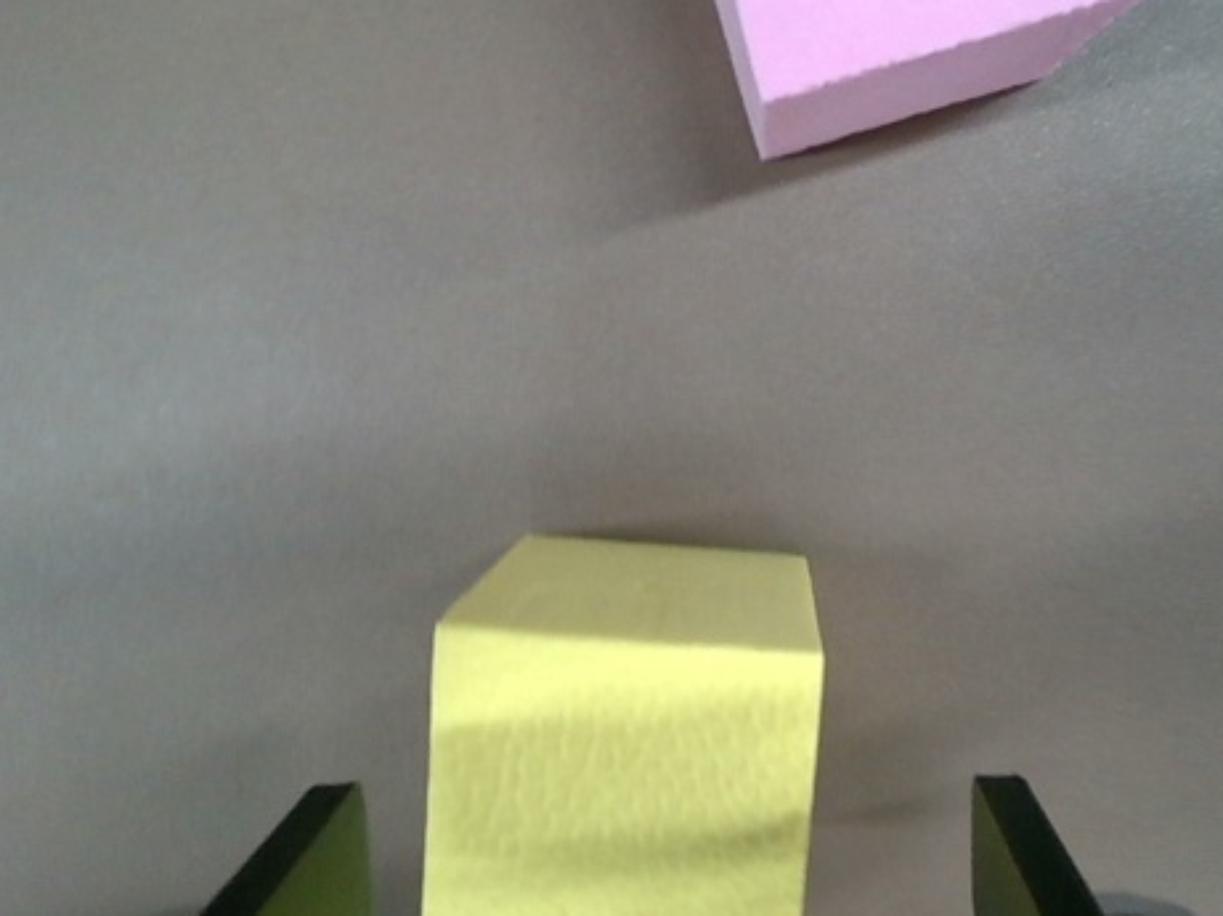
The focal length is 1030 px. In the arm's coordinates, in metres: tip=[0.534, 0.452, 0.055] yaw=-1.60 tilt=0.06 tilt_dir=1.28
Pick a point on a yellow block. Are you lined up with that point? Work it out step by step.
Yellow block: pixel (622, 686)
Where the gripper would land: (670, 797)
Gap right in the picture ≈ -0.007 m
Gap up in the picture ≈ 0.021 m
Picture right, in the arm's axes = (cos(yaw), sin(yaw)) = (cos(-1.60), sin(-1.60)) = (-0.029, -1.000)
Picture up, in the arm's axes = (-sin(yaw), cos(yaw)) = (1.000, -0.029)
Move = gap right × picture right + gap up × picture up = -0.007 × (-0.029, -1.000) + 0.021 × (1.000, -0.029) = (0.021, 0.006) m
Goal = tip + move = (0.534, 0.452) + (0.021, 0.006) = (0.555, 0.458) m
Distance to move = √(0.021² + 0.006²) = 0.022 m
Lined up (within 0.02 m)? 0.022 ≥ 0.02, so no
